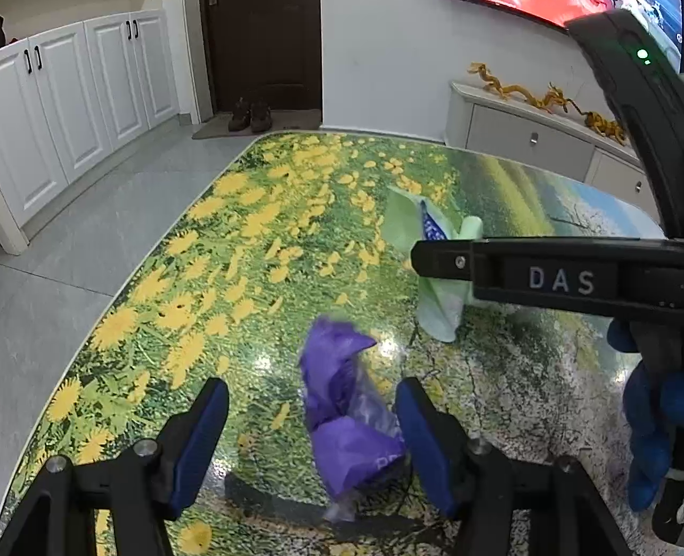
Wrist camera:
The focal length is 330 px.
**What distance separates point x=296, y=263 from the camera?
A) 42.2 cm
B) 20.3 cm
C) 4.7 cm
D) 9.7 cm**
B

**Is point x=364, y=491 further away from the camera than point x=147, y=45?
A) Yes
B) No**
B

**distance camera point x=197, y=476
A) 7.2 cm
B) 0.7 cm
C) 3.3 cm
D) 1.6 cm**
A

